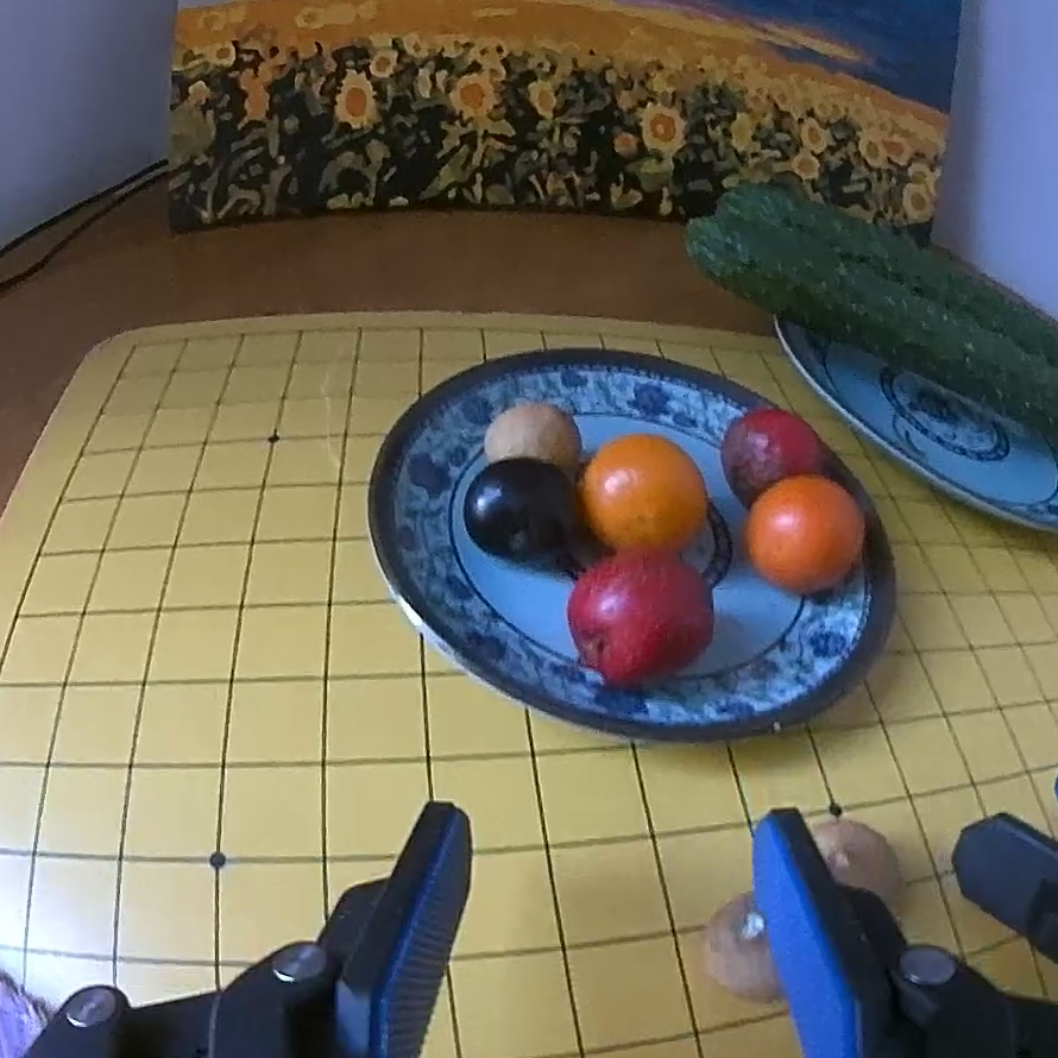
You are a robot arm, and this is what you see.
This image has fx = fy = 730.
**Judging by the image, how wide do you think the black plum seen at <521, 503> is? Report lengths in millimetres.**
28 millimetres.

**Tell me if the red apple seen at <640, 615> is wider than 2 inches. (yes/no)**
No.

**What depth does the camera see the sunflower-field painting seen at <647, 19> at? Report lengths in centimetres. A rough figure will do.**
30 centimetres.

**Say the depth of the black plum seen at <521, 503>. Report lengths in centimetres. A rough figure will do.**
17 centimetres.

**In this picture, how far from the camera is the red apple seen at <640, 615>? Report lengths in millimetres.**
152 millimetres.

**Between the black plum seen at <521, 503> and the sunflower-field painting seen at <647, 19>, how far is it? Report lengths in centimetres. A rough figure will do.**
34 centimetres.

